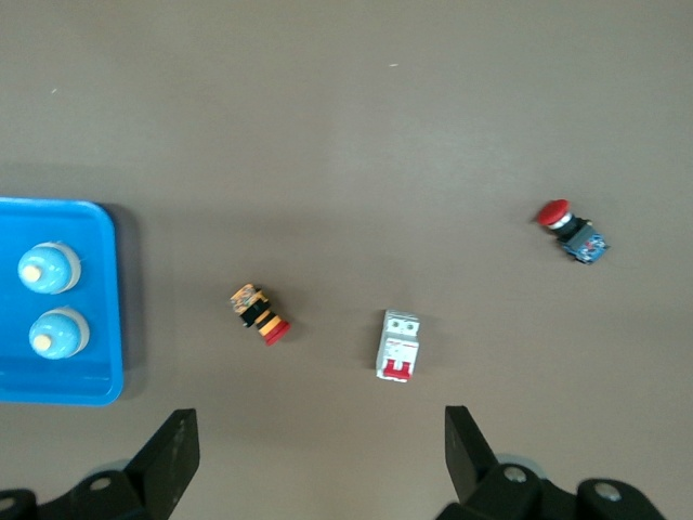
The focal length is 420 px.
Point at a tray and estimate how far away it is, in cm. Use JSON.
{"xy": [88, 378], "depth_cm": 55.8}
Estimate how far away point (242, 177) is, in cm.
50.8
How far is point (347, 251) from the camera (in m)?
0.52
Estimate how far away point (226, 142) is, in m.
0.50
